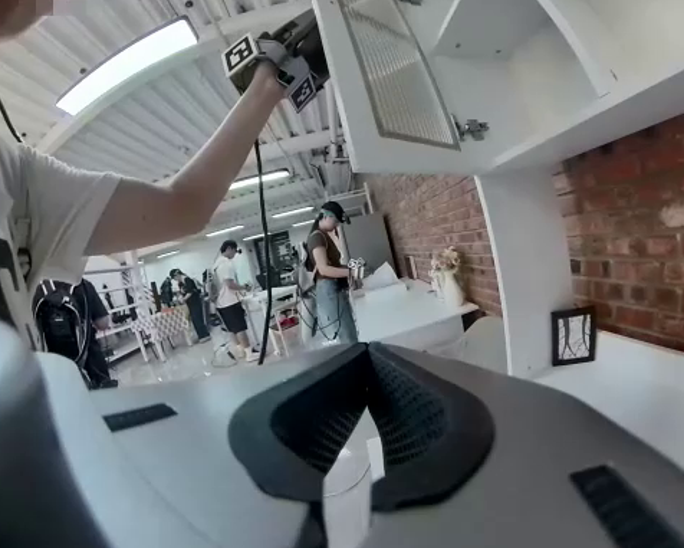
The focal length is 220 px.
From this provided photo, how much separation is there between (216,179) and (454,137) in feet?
1.432

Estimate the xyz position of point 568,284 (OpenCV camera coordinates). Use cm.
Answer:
(56.1, 5.0, 38.3)

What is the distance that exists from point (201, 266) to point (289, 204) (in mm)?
2267

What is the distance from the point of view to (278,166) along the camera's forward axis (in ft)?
11.063

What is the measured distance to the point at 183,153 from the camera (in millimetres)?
2355

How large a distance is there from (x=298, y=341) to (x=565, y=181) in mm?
2971

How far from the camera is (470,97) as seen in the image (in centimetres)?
32.2

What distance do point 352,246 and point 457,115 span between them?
218.8 cm

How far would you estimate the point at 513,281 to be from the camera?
0.379 metres

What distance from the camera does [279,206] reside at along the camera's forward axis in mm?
3924

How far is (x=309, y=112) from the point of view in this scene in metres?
2.254

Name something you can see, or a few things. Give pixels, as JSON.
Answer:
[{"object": "open door", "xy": [391, 66]}]

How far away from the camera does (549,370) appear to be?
399 millimetres

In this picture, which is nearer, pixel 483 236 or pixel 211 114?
pixel 483 236

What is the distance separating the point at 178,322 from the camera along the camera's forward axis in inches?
141.93

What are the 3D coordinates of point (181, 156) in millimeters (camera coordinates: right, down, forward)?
(-2257, -1507, 2409)

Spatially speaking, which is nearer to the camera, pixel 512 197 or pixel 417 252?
pixel 512 197
